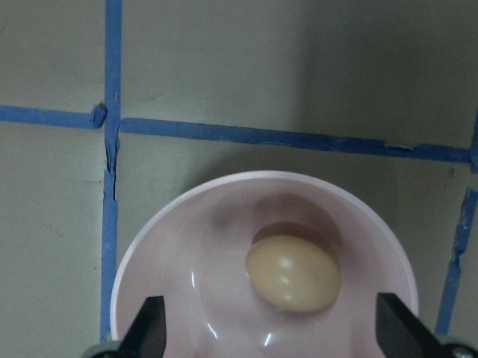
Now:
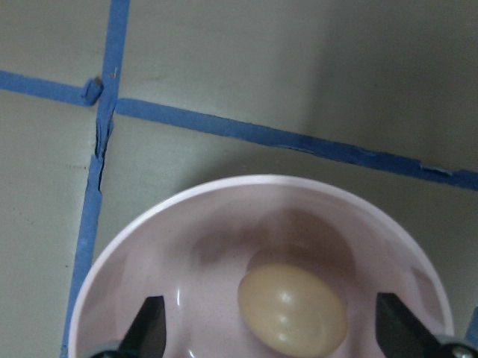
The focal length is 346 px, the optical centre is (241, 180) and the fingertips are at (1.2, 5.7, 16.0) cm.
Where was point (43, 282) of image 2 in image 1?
[77, 284]
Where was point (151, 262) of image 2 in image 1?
[166, 255]
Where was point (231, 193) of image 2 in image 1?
[225, 189]
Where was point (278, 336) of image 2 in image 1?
[284, 296]
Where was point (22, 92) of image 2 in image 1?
[39, 123]
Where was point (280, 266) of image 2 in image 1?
[279, 238]
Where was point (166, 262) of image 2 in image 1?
[180, 252]
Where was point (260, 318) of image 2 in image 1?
[267, 283]
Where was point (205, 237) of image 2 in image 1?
[210, 227]
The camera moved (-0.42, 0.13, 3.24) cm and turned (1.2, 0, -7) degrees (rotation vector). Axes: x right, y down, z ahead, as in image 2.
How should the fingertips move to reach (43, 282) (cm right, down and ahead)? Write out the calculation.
Match in image 1: (77, 284)
Lens distortion: small
Corrected for the turn = (77, 284) rotated by (-1.2, 0, 7) degrees = (64, 271)
Disparity in x = 64 - 43 = 21 px
Pixels from centre = 64 - 241 = -177 px
Depth = (focal length * move right - pixels from centre * move ahead) / disparity = (346 * (-0.42) - (-177) * 3.24) / 21 = (-145.32 - (-573.48)) / 21 = 428.16 / 21 = 20.4 cm
Right of the camera = (x - centre x) * depth / focal length = (43 - 241) * 20.4 / 346 = -11.7 cm
Down from the camera = (y - centre y) * depth / focal length = (282 - 180) * 20.4 / 346 = 6.0 cm
From the fingertips = (right, down, depth) - fingertips = (-11.7, 6.0, 20.4) - (1.2, 5.7, 16.0) = (-12.9, 0.3, 4.4) cm
If I closed now, would that point be between the fingertips? no
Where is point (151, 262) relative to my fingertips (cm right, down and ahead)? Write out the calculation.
Match in image 1: (166, 255)
Lens distortion: small
Corrected for the turn = (166, 255) rotated by (-1.2, 0, 7) degrees = (157, 253)
Disparity in y = 253 - 262 = -9 px, too small to triangulate
Depth ≈ 17.1 cm
Right of the camera = (x - centre x) * depth / focal length = (151 - 241) * 17.1 / 346 = -4.4 cm
Down from the camera = (y - centre y) * depth / focal length = (262 - 180) * 17.1 / 346 = 4.1 cm
From the fingertips = (right, down, depth) - fingertips = (-4.4, 4.1, 17.1) - (1.2, 5.7, 16.0) = (-5.6, -1.6, 1.1) cm
If I closed now, would that point be between the fingertips? no
